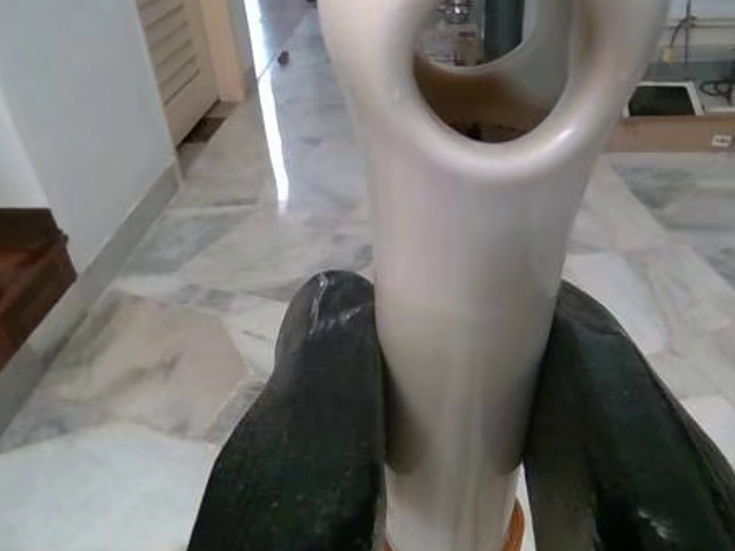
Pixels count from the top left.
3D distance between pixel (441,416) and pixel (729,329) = 1286 millimetres.
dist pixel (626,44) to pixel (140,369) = 1254 millimetres.
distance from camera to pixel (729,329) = 1182 millimetres.
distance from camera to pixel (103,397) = 1167 millimetres.
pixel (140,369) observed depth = 1220 millimetres.
